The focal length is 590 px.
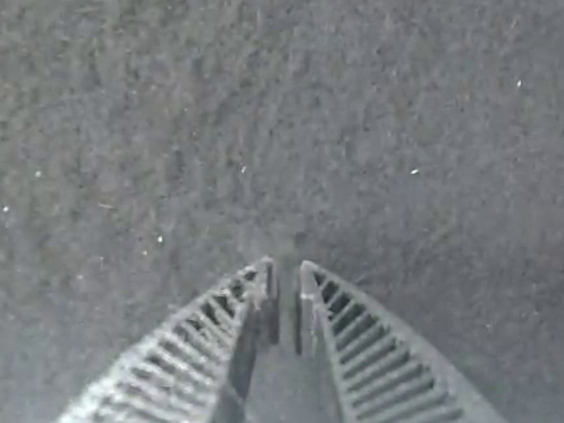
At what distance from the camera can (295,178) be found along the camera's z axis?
0.138 m

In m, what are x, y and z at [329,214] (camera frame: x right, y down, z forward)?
(0.011, 0.001, 0.137)

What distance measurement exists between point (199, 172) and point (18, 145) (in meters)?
0.045

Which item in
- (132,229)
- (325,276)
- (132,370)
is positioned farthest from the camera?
(132,229)

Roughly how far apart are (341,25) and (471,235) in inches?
2.26

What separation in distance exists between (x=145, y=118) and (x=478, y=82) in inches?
3.09

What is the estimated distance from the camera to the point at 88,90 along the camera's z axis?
0.146 metres

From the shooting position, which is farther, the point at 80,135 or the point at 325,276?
the point at 80,135

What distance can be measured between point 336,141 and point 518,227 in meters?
0.046

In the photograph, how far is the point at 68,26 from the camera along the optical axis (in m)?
0.147

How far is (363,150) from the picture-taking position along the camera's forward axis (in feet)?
0.447

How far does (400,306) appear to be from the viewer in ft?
0.439

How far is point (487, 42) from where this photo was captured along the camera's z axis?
0.436 feet

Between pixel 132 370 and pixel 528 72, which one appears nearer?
pixel 132 370

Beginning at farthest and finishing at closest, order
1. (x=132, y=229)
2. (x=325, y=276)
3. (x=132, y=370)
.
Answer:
(x=132, y=229) → (x=325, y=276) → (x=132, y=370)

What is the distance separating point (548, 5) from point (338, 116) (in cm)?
5.4

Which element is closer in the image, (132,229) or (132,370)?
(132,370)

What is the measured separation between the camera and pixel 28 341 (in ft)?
0.479

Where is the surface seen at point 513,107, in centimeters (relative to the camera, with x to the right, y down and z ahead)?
(5.3, -2.4, 13.1)

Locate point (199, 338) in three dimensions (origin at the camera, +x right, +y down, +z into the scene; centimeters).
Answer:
(-1.4, 2.1, 10.0)

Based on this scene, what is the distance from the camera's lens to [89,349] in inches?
5.66

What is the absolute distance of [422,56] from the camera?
0.442 ft

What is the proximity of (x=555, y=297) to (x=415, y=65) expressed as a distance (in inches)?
2.40
